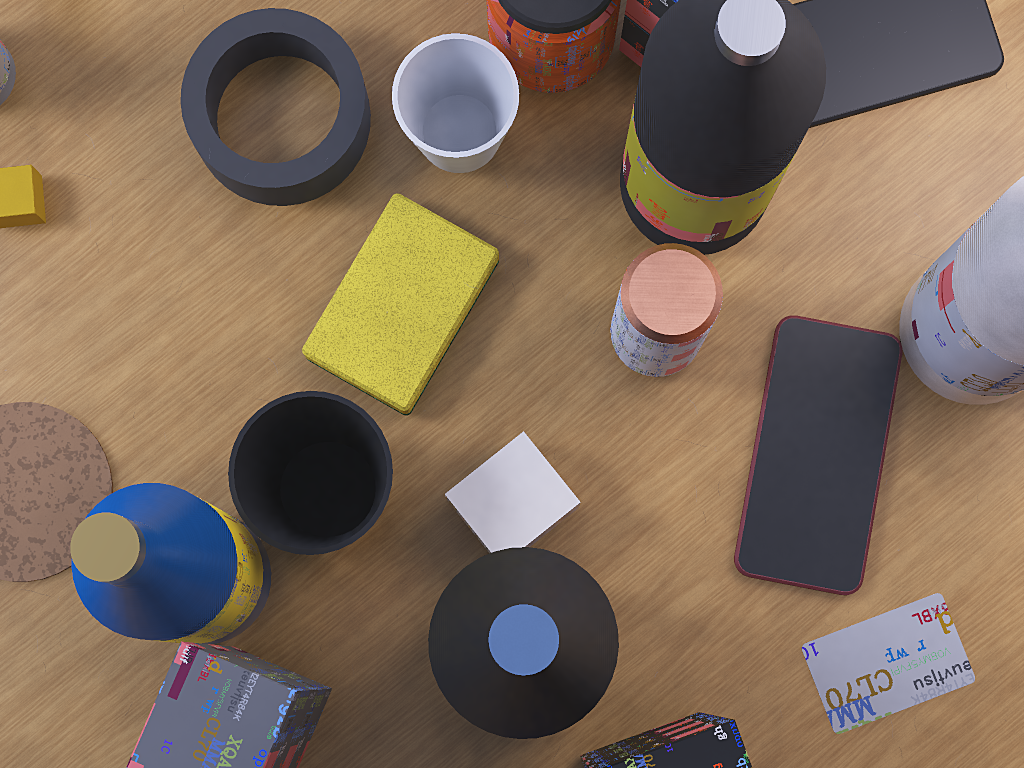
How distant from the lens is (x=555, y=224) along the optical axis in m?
1.266

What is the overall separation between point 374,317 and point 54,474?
204 mm

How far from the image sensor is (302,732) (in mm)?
1157

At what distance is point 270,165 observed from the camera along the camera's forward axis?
1222mm

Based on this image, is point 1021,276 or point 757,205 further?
point 757,205

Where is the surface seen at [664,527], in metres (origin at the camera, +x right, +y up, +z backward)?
(0.087, -0.082, -1.242)

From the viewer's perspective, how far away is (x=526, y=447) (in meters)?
1.203

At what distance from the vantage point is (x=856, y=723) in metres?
1.226

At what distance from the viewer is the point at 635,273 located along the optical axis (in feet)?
3.693

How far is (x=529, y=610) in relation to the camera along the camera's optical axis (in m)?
0.927

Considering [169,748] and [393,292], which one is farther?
[393,292]

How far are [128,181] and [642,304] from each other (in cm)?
33.5

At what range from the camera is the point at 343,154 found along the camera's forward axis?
122.3cm

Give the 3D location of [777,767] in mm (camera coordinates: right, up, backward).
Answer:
(149, -216, -1224)

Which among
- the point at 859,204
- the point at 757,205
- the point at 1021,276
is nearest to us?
the point at 1021,276

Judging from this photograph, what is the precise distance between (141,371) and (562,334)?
244mm

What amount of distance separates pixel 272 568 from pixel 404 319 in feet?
0.527
